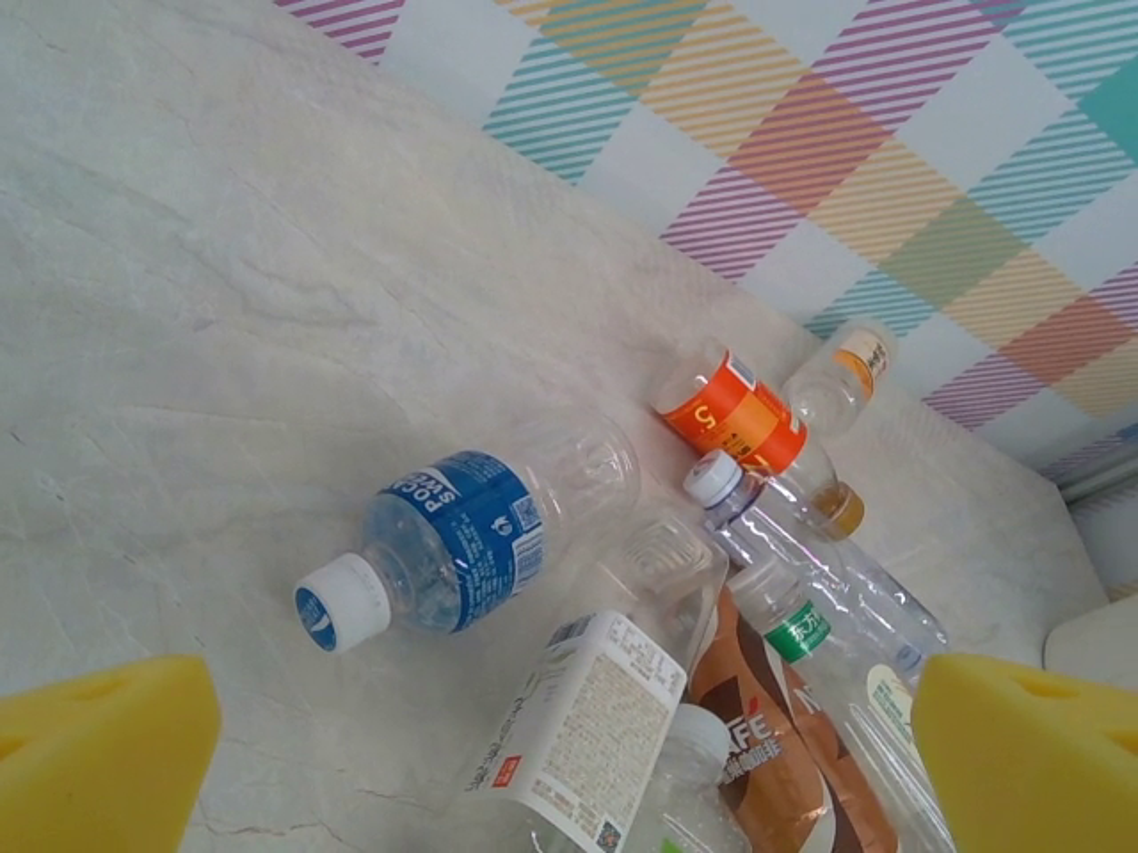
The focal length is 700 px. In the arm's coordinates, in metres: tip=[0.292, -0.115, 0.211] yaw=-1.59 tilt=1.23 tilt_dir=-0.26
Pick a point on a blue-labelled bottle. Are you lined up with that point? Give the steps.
Blue-labelled bottle: at (466, 542)
Where the gripper would land if lowered vertically: below the image
Gap right in the image ≈ 0.042 m
Gap up in the image ≈ 0.099 m
Image right, in the arm's axes = (cos(yaw), sin(yaw)) = (cos(-1.59), sin(-1.59)) = (-0.019, -1.000)
Image up, in the arm's axes = (-sin(yaw), cos(yaw)) = (1.000, -0.019)
Move = gap right × image right + gap up × image up = 0.042 × (-0.019, -1.000) + 0.099 × (1.000, -0.019) = (0.098, -0.044) m
New position = tip + move = (0.292, -0.115) + (0.098, -0.044) = (0.390, -0.159) m
Distance to move = √(0.098² + (-0.044)²) = 0.107 m
Lined up (within 0.02 m)? 0.107 ≥ 0.02, so no
